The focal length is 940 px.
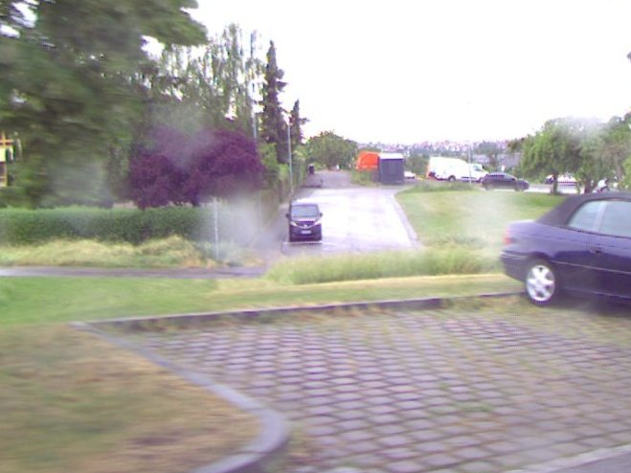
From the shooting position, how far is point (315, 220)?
4854 cm

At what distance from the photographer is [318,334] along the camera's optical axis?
29.3ft

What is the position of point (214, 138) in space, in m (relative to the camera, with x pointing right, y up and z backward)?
(-5.16, 4.80, -47.75)

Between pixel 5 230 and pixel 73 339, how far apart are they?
40533mm

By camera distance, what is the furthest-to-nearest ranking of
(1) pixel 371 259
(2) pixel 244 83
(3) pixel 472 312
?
(2) pixel 244 83 > (1) pixel 371 259 > (3) pixel 472 312

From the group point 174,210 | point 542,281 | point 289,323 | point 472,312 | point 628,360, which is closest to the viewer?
point 628,360

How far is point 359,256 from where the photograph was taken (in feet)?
76.8

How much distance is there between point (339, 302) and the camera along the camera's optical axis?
409 inches

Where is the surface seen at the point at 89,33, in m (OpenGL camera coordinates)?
(-1.70, 1.48, -7.08)

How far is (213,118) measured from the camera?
53.7m

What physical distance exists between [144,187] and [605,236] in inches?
1482

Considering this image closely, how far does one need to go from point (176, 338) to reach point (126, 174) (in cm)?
3906

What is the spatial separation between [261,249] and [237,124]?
10848mm

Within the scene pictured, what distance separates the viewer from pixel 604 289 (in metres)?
10.5

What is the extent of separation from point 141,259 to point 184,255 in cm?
182

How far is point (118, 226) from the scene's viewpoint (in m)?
45.6

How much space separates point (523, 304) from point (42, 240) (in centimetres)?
3844

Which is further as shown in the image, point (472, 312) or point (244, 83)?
point (244, 83)

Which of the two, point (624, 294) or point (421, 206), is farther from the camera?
point (421, 206)

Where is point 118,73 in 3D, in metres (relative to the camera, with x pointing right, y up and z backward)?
(-1.90, 1.52, -9.09)

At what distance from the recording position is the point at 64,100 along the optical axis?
6.81 meters

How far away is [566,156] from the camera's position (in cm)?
6542
